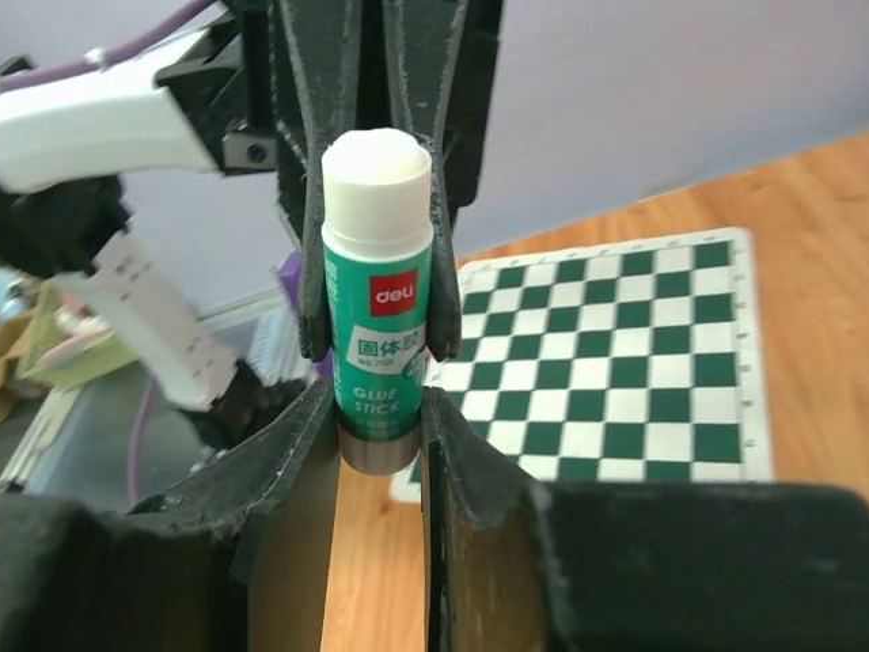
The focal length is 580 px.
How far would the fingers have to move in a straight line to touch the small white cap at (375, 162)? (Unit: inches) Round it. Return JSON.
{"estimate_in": 3}
